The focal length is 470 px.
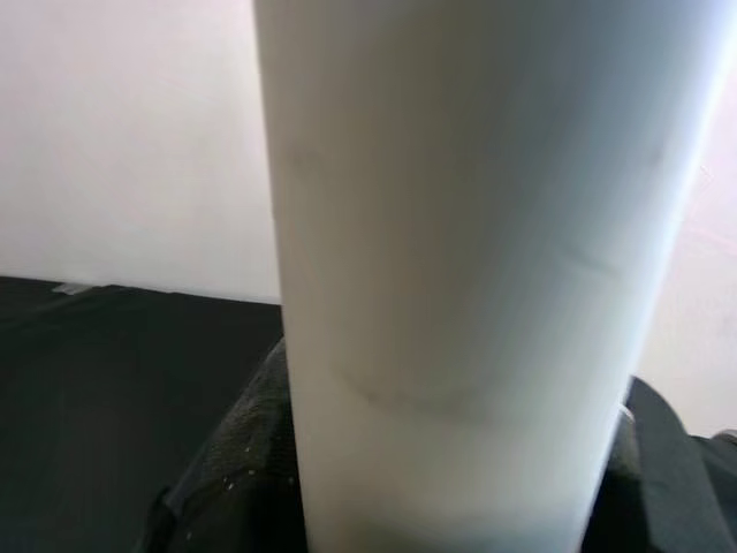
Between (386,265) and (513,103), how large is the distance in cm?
2.0

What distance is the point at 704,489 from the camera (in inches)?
2.39

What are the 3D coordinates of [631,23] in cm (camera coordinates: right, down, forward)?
(2.3, -2.2, 4.1)

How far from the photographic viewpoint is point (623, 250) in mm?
51

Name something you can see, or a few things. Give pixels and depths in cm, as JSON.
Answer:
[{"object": "table leg", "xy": [462, 289], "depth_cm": 4.9}]

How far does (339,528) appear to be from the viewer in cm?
6.4

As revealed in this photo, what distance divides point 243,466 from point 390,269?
35 mm

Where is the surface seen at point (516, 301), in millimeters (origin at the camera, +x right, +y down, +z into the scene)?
(15, 3, 50)

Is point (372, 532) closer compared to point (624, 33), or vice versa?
point (624, 33)

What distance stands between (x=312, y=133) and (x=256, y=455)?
4.3 centimetres

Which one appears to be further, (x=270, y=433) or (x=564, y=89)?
(x=270, y=433)

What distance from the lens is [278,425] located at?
66 mm

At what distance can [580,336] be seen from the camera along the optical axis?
0.05m

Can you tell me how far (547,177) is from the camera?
45 millimetres

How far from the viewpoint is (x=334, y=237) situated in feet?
0.17

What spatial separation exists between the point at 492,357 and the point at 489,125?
25 millimetres

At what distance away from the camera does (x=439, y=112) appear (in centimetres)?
4.3
